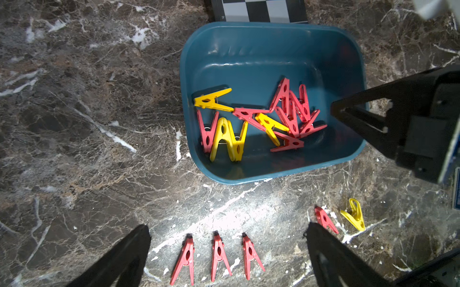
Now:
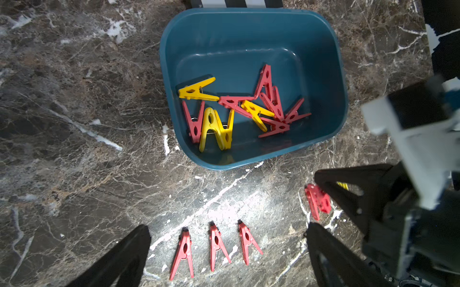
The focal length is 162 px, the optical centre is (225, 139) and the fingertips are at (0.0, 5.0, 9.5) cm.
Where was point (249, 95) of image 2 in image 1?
[264, 108]
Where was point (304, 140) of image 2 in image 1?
[318, 161]
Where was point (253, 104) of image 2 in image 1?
[268, 117]
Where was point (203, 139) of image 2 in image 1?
[214, 149]
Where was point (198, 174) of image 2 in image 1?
[207, 183]
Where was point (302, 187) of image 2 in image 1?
[312, 206]
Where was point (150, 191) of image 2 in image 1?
[159, 194]
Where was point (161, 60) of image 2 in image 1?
[181, 68]
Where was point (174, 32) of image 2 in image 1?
[196, 43]
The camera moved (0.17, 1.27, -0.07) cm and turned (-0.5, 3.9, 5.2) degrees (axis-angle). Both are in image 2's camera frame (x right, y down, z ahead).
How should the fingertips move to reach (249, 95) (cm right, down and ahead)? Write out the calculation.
In image 1: (264, 108)
Lens distortion: small
Without the rotation = (264, 108) rotated by (0.5, -3.9, -5.2) degrees = (250, 104)
Shift in y = 104 - 95 = 9 px, too small to triangulate
Depth ~ 25.6 cm
Right of the camera ~ 3.7 cm
Down from the camera ~ -6.5 cm
From the fingertips = (right, down, depth) - fingertips = (3.7, -6.5, 25.6) - (0.0, 5.0, 9.5) = (3.7, -11.5, 16.1) cm
Between the fingers? no
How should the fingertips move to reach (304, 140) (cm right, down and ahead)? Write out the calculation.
In image 1: (318, 161)
Lens distortion: small, but non-square pixels can throw off triangulation
Depth ~ 21.8 cm
Right of the camera = (x - centre x) * depth / focal length = (304 - 225) * 21.8 / 162 = 10.6 cm
Down from the camera = (y - centre y) * depth / focal length = (140 - 139) * 21.8 / 162 = 0.1 cm
From the fingertips = (right, down, depth) - fingertips = (10.6, 0.1, 21.8) - (0.0, 5.0, 9.5) = (10.6, -4.9, 12.3) cm
Between the fingers? no
